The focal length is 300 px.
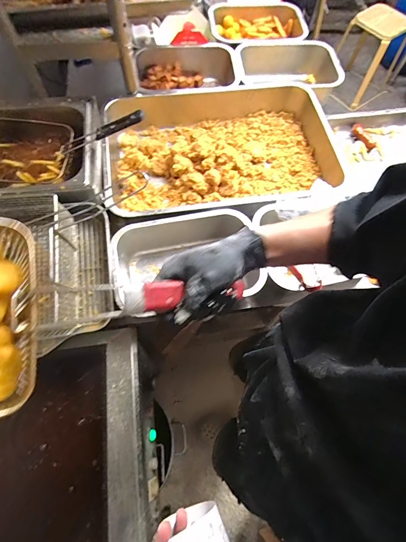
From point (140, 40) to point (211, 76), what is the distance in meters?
0.310

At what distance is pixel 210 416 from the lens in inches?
53.40

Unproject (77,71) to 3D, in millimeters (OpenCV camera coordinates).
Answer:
(-433, -685, 1049)

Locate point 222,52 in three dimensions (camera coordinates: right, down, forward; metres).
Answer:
(0.061, -0.681, 0.948)

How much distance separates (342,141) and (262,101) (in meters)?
0.298

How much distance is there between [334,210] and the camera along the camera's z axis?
0.384m

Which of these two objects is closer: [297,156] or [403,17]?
[297,156]

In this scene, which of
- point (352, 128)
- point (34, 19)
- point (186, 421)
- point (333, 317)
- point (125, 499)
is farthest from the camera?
point (186, 421)

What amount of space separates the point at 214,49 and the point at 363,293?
908 mm

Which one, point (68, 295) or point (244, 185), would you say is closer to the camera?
point (68, 295)

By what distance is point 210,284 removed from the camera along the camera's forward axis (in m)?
0.322

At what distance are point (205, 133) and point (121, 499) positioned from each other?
916 mm

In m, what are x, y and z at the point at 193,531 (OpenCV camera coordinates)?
(-0.010, 0.284, 0.332)

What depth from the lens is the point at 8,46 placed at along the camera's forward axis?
2.376 feet

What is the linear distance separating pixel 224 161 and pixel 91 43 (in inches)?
16.75

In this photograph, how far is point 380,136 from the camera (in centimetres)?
101.1

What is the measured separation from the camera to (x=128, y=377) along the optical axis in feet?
2.030

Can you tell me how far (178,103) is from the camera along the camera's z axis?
0.920 m

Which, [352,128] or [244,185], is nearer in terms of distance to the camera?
[244,185]

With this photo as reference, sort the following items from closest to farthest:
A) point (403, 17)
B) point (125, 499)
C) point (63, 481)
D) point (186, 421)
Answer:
point (125, 499) → point (63, 481) → point (186, 421) → point (403, 17)

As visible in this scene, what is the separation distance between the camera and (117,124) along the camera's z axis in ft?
2.129

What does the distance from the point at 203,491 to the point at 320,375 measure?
4.056 ft

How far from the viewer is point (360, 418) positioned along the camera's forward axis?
0.288 meters
